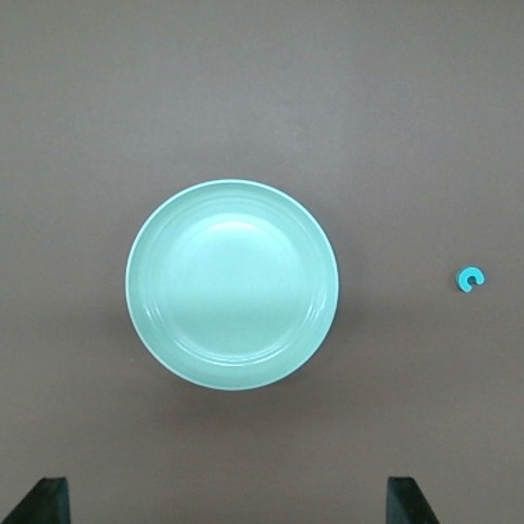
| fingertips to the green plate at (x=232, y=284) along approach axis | 35.9 centimetres |
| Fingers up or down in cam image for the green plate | Up |
